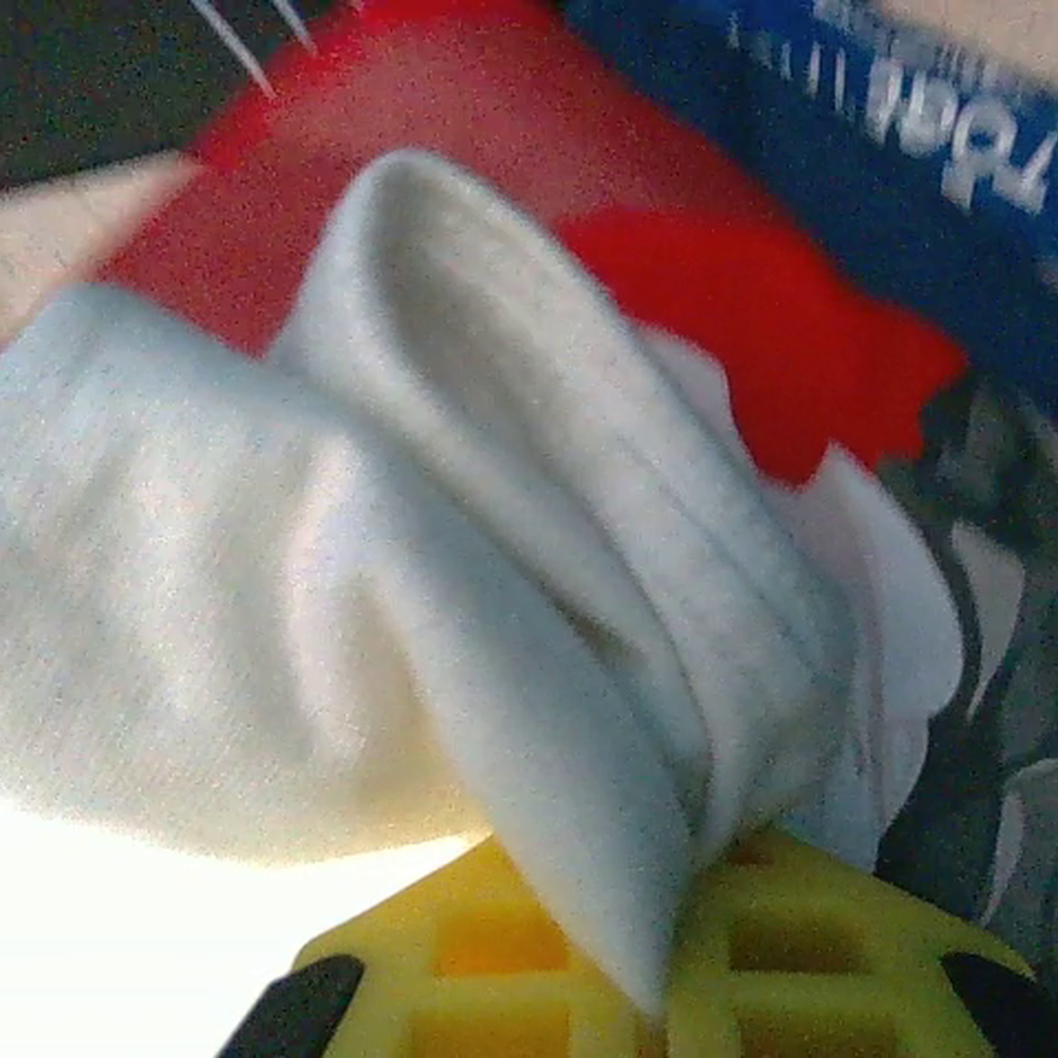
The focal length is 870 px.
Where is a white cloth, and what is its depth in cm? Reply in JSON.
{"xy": [430, 574], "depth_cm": 6.9}
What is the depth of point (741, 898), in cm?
7.2
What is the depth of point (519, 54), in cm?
13.4
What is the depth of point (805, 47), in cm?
20.1
